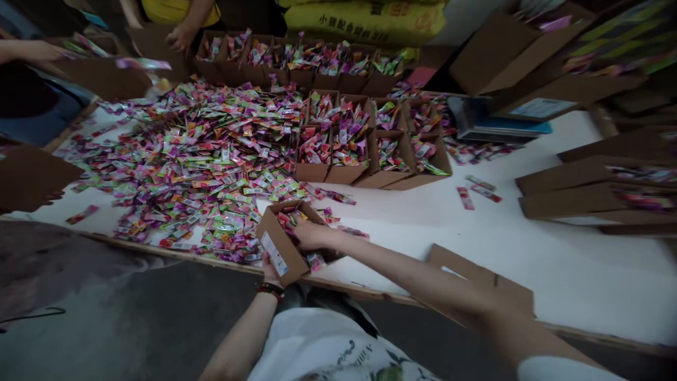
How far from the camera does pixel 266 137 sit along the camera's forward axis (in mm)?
607

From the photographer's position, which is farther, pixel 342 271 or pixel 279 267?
pixel 342 271

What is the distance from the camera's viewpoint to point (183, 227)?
451 mm

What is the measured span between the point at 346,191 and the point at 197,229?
60.4 centimetres

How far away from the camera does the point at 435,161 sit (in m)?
0.678

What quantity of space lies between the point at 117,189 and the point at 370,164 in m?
0.953

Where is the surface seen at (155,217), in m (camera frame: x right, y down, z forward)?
(-0.639, 0.129, 0.421)

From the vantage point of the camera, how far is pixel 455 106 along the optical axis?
0.966 metres

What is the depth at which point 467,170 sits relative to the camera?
92.1cm

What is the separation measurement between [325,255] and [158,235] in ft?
2.016

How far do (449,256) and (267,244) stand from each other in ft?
2.134

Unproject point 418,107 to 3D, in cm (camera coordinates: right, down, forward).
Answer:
(26.9, -40.2, 73.2)

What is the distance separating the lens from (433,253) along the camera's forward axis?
72.3 cm

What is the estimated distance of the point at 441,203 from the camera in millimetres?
822

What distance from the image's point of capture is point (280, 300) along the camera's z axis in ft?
1.240

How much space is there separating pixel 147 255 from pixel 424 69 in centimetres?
207.4

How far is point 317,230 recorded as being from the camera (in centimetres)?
31.0

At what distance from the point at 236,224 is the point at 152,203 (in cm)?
35.5

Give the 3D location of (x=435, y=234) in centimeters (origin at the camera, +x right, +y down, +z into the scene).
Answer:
(32.9, 20.9, 75.5)
